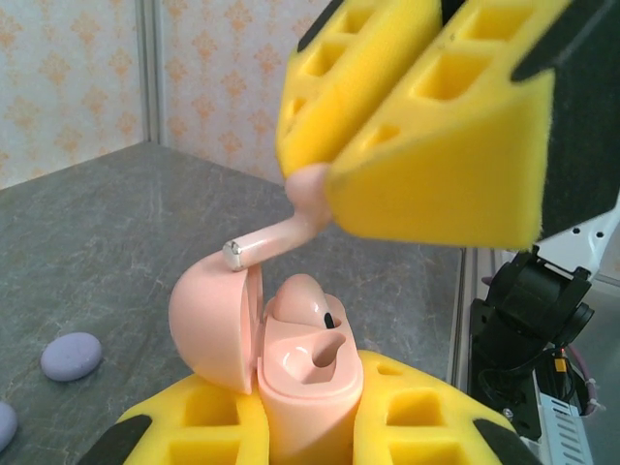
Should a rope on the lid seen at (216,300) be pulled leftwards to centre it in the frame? no
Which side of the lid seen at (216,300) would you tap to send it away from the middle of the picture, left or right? right
